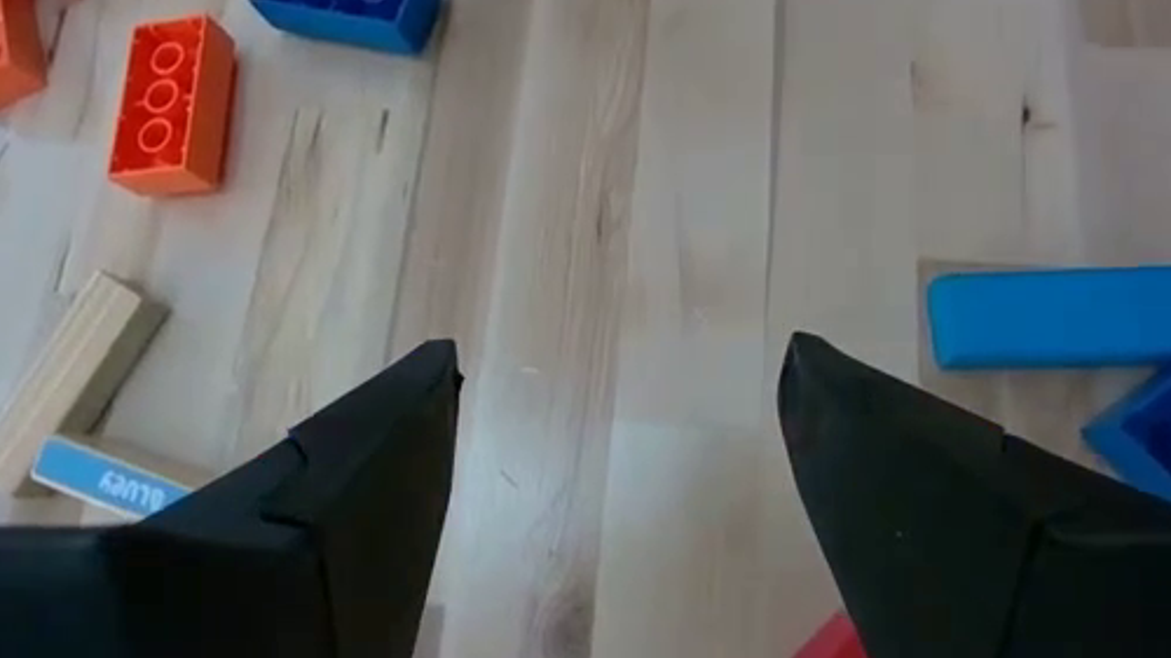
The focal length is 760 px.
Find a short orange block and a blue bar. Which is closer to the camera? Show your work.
Short orange block: pixel (181, 64), depth: about 27.8 cm
Blue bar: pixel (1083, 317), depth: about 20.1 cm
Comparison: 20.1 < 27.8
Closer to the camera: blue bar
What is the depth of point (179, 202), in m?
0.285
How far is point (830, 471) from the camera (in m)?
0.090
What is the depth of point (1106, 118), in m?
0.231
